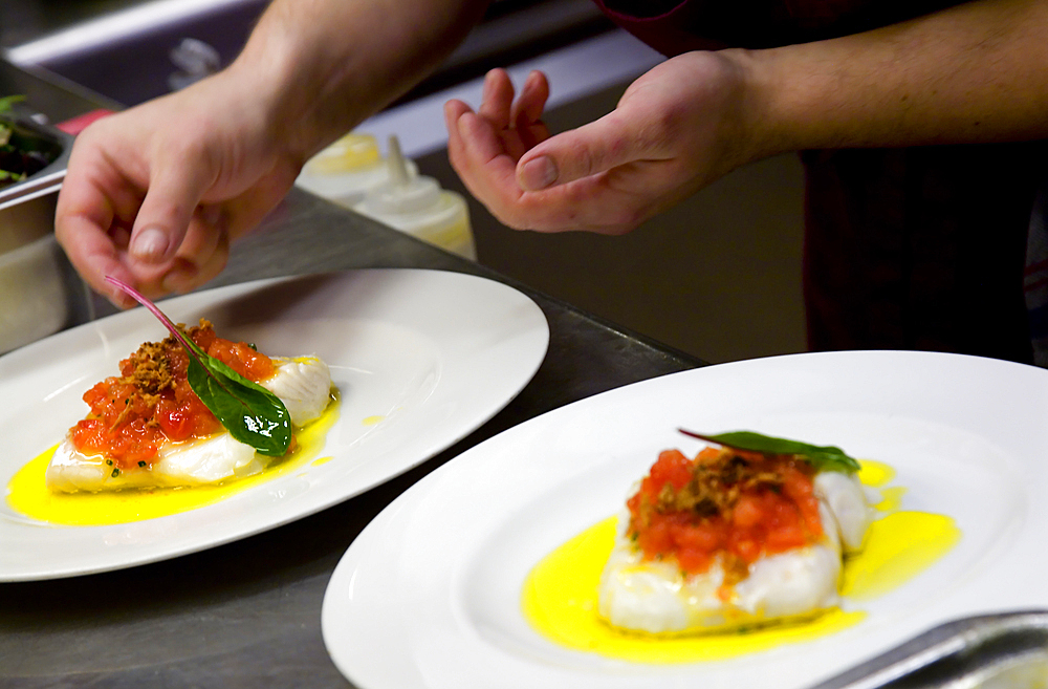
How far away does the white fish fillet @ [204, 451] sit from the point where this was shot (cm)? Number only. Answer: 57.9
